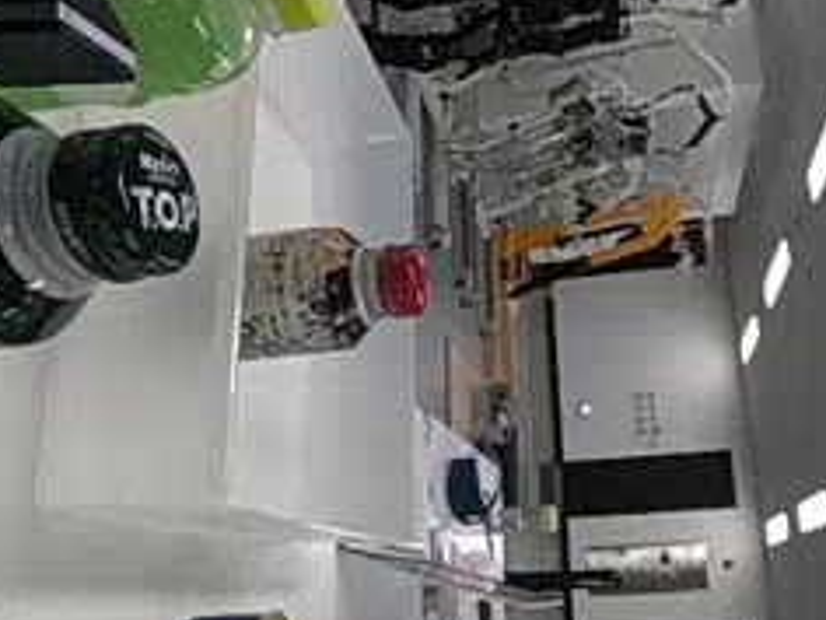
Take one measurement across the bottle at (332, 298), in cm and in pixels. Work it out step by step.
True size ~ 6.1 cm
Edge pixels: (326, 231), (337, 349)
Apparent size = sqrt((337 - 326)**2 + (349 - 231)**2) = 119 px
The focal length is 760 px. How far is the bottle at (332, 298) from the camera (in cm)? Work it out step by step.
Depth = focal length * true size / apparent size = 760 * 6.1 / 119 = 39.0 cm
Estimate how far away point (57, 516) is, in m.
0.325
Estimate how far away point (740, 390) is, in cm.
830.6
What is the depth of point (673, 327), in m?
8.599
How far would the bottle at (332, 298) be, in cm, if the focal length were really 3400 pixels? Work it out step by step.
Depth = focal length * true size / apparent size = 3400 * 6.1 / 119 = 174.3 cm
